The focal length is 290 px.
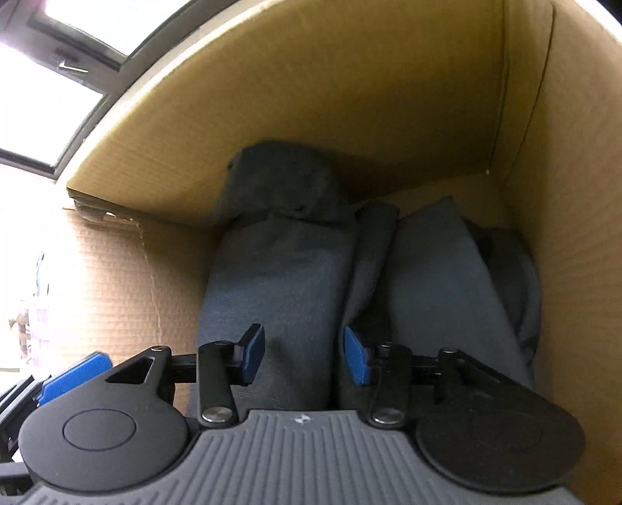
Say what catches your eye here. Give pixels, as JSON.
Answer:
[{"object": "open cardboard box", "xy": [350, 116]}]

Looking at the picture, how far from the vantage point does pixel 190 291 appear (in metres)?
0.25

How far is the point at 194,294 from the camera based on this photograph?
25.4cm

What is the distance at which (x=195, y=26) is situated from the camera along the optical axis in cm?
44.9

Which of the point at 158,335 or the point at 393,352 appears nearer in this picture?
the point at 393,352

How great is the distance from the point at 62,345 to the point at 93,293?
0.157ft

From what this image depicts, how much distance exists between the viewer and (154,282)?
0.738 ft

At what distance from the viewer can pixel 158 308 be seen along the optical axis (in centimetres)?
22.2

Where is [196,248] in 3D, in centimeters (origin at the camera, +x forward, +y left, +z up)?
(26.8, 10.0, 1.6)

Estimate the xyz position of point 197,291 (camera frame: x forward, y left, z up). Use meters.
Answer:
(0.257, 0.095, -0.023)

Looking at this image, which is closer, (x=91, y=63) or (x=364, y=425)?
(x=364, y=425)

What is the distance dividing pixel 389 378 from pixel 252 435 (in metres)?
0.04

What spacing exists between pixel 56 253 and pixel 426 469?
0.781 feet

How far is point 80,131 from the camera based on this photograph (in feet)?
1.92

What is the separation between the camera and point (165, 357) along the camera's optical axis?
3.31 inches

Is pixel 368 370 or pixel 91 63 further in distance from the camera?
pixel 91 63

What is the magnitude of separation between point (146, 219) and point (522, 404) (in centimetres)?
27.0

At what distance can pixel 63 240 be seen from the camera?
0.17 m
